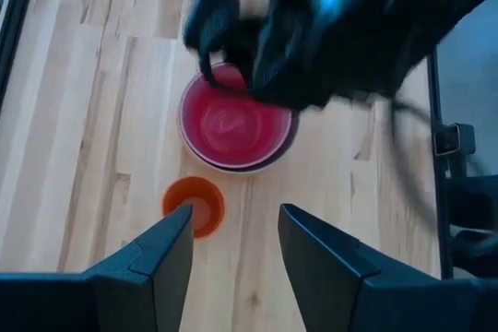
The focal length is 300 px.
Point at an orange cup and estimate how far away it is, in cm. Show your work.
Position in the image: (192, 190)
Endpoints: (171, 186), (220, 222)
Apparent size = √((220 - 171)² + (222 - 186)²) = 61 px
Physical size ≈ 7.7 cm
Distance from the camera = focal length × physical size / apparent size = 300 × 7.7 / 61 = 37.9 cm
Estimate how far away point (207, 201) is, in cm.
40.8
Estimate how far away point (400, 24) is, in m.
0.15
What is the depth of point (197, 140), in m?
0.42
